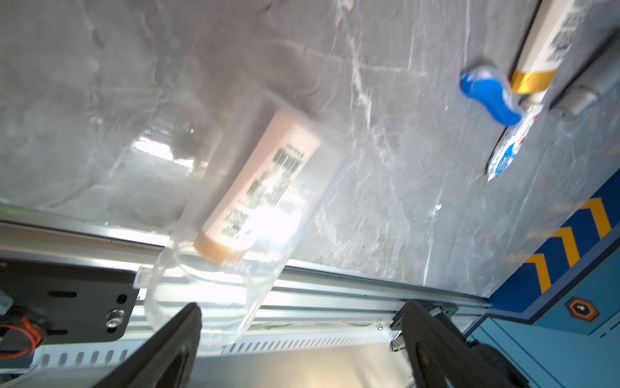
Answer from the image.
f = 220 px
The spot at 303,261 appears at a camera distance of 24.2 centimetres.
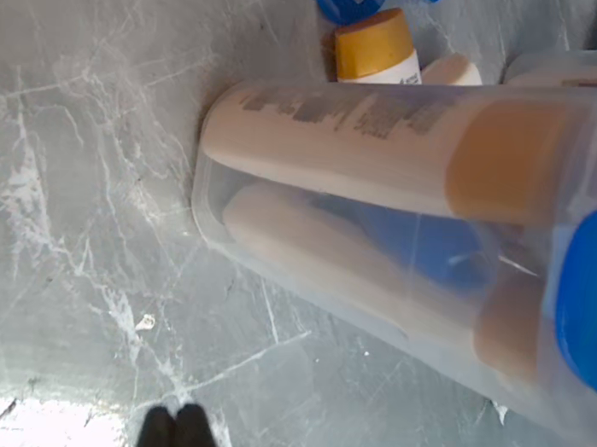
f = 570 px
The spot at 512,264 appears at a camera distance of 13.2 centimetres.
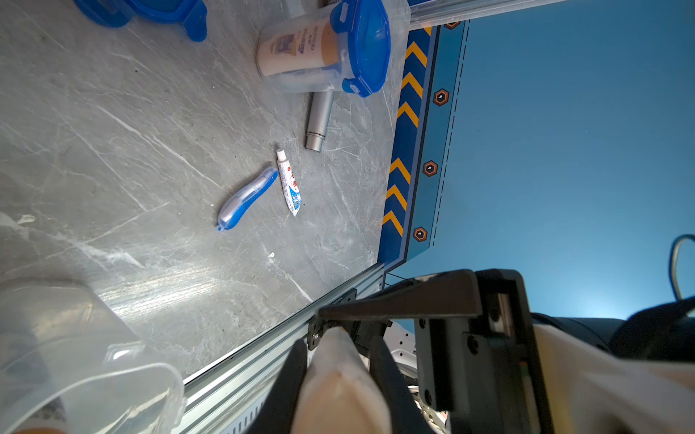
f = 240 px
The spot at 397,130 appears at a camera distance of 79.9 centimetres.
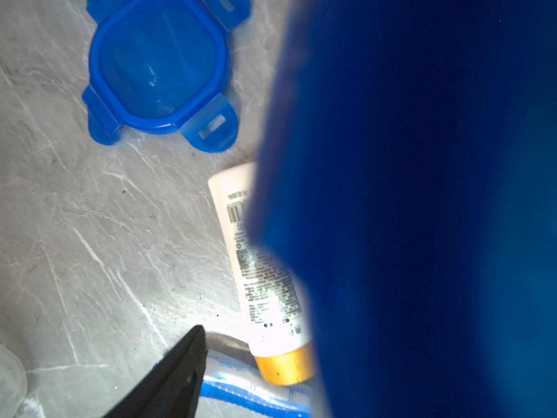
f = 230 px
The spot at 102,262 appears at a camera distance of 16.7 centimetres.
